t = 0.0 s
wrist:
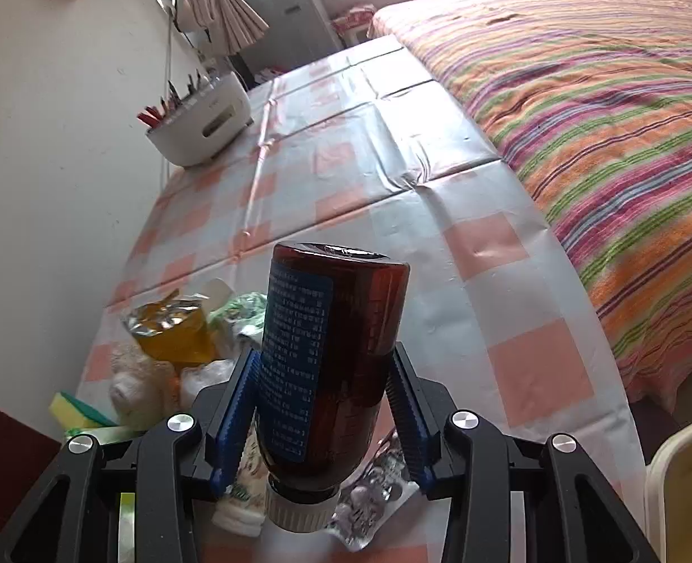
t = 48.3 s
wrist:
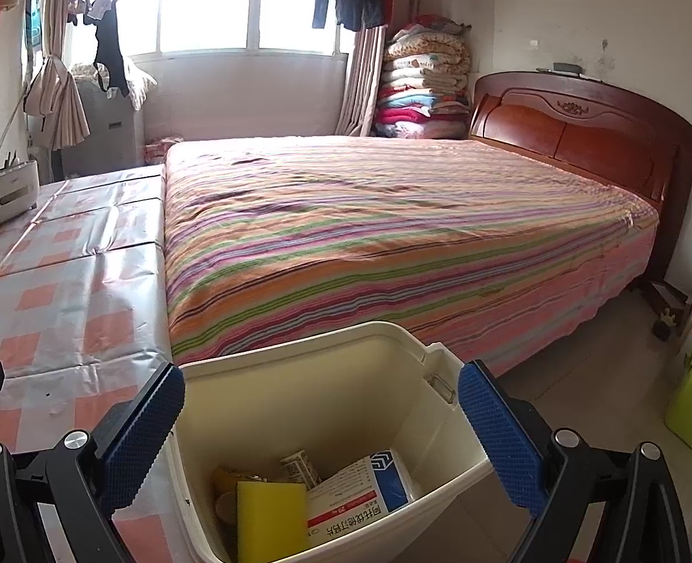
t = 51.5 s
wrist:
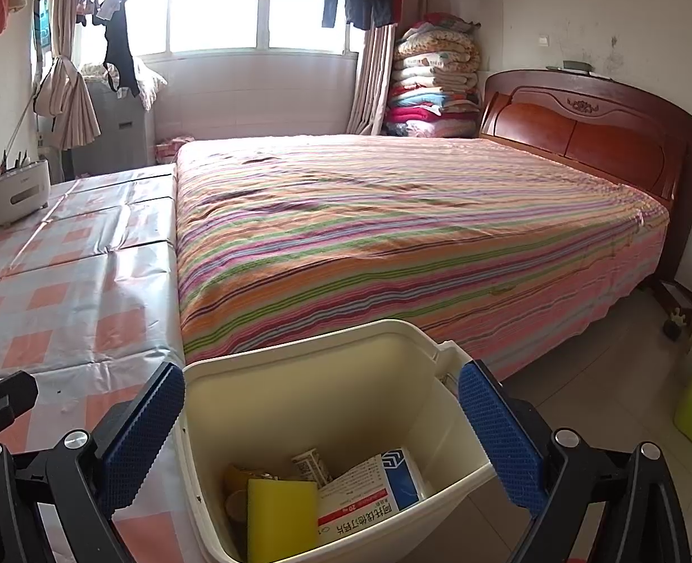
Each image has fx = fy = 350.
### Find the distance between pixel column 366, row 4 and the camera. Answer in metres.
1.989

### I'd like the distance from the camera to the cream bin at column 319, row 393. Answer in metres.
0.298

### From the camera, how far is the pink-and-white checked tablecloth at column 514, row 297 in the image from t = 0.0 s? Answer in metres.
0.222

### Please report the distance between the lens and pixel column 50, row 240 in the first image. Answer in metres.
0.526

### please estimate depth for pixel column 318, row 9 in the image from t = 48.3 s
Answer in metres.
2.042

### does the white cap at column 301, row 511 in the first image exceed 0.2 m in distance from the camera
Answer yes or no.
No

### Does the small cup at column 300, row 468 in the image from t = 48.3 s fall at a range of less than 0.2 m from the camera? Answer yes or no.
No

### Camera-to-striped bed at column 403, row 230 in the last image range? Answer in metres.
0.517

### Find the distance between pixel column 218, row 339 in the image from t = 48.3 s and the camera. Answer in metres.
0.356

